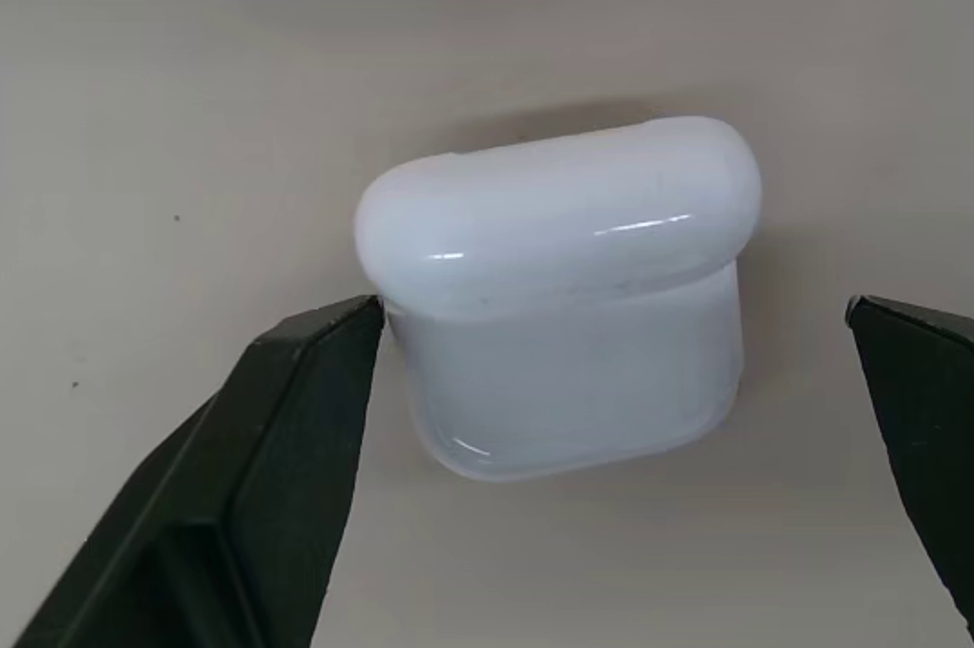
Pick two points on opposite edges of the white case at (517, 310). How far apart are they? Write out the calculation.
True span ≈ 4.5 cm
Edges: (393, 331), (738, 274)
Apparent span = √((738 - 393)² + (331 - 274)²) = 350 px
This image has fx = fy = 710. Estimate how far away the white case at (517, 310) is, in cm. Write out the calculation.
Distance from the camera = focal length × true span / apparent span = 710 × 4.5 / 350 = 9.1 cm
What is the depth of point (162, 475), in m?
0.06
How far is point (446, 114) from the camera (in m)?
0.10
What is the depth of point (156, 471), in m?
0.06
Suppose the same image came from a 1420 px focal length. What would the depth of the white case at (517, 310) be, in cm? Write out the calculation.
Distance from the camera = focal length × true span / apparent span = 1420 × 4.5 / 350 = 18.3 cm
